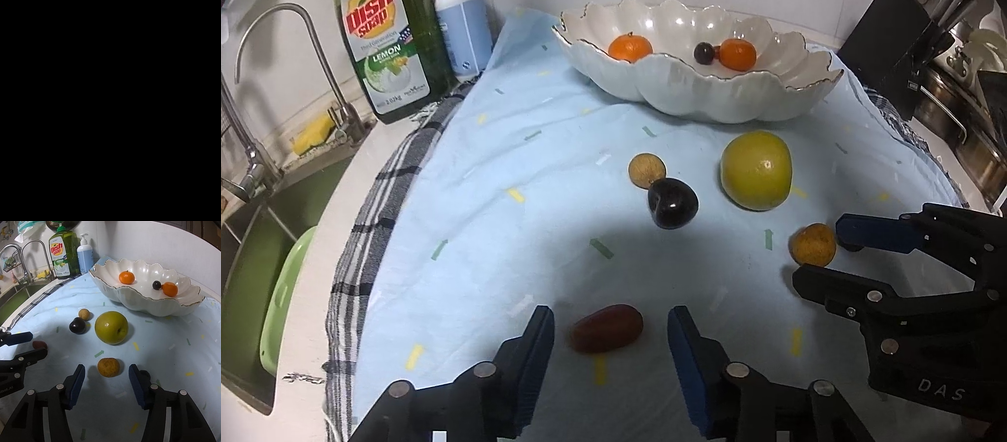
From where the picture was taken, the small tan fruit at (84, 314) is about 18.5 centimeters away.
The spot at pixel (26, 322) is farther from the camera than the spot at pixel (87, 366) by 5.9 centimeters.
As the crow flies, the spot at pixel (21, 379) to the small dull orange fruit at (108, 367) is 10.2 centimeters.
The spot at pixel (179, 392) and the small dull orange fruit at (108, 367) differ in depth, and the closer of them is the spot at pixel (179, 392).
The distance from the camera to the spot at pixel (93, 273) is 20.7 centimeters.
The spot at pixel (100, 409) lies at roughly 9.8 centimeters from the camera.
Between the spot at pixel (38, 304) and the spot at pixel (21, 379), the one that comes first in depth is the spot at pixel (21, 379).
